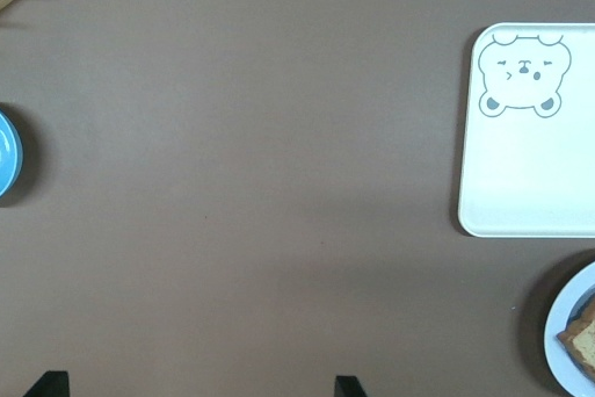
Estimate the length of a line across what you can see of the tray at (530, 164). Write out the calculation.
Real size ≈ 26.9 cm
Opposite edges: (528, 23), (528, 236)
Size in pixels = 236 − 23 = 213 px
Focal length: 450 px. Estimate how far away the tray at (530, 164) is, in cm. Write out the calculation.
Distance from the camera = focal length × real size / size in pixels = 450 × 26.9 / 213 = 56.8 cm
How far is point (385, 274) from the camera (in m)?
0.61
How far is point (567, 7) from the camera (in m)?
0.55
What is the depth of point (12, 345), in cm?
62.5
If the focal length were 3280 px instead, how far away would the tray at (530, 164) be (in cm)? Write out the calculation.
Distance from the camera = focal length × real size / size in pixels = 3280 × 26.9 / 213 = 414.2 cm
